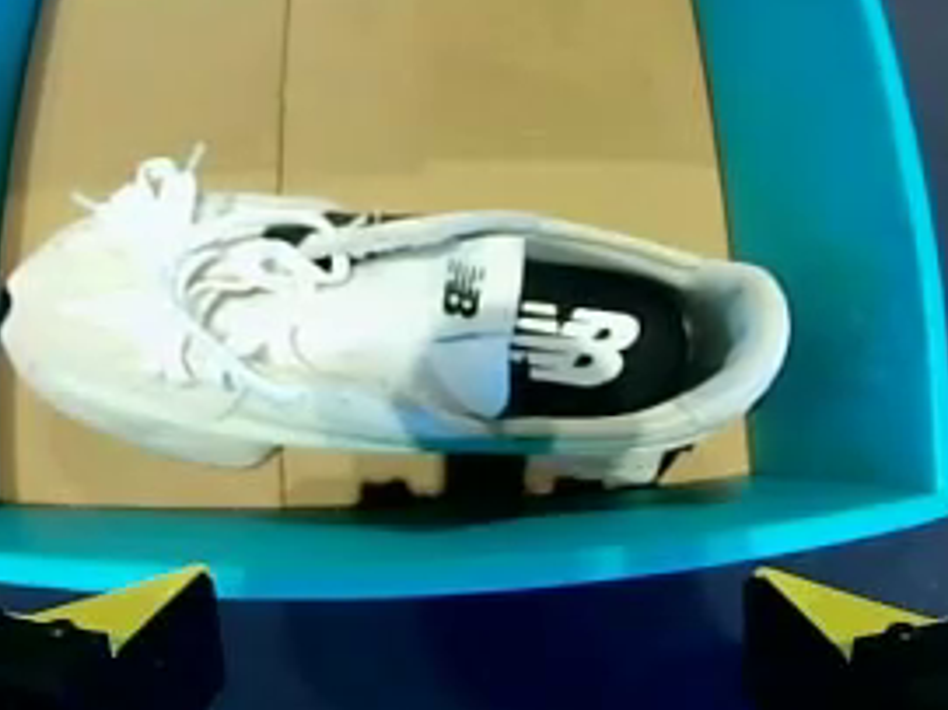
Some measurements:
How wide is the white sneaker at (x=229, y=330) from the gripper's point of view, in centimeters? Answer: Somewhere near 7.1 cm.
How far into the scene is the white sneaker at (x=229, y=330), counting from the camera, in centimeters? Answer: The depth is 22.4 cm.
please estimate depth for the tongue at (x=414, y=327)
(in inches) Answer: I'd estimate 8.3 in.
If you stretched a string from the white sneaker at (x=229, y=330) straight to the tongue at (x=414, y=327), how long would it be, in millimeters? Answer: roughly 63 mm
